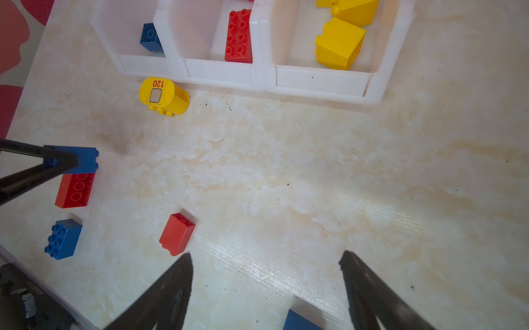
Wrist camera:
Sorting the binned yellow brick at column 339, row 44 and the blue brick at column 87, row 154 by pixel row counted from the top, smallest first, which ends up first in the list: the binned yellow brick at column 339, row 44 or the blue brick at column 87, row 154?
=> the binned yellow brick
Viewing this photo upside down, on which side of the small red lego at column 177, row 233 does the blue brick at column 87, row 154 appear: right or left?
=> right
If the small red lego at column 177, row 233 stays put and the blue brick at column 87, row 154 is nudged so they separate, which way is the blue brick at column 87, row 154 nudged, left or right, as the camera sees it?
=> left
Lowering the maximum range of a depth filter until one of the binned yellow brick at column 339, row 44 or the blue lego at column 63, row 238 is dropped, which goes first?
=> the blue lego
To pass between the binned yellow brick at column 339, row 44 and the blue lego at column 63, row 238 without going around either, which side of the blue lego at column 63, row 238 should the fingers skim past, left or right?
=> right
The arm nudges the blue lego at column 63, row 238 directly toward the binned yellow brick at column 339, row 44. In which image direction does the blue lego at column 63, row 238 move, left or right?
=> right
